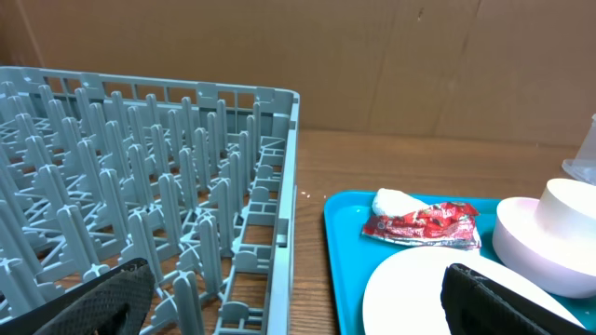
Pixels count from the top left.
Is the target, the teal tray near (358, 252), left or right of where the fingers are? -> Right
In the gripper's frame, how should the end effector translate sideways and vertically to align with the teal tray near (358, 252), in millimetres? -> Right by 66 mm, down by 155 mm
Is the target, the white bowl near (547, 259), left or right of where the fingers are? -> Right
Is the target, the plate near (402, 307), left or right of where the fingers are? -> Right
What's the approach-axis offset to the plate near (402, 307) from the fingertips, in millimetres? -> 108 mm
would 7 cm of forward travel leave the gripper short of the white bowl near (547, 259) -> Yes
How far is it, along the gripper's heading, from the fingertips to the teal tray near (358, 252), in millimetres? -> 185 mm
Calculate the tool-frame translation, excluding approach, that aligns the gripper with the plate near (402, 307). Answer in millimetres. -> Right by 89 mm, down by 147 mm
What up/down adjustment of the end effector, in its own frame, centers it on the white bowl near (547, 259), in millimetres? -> Down by 126 mm
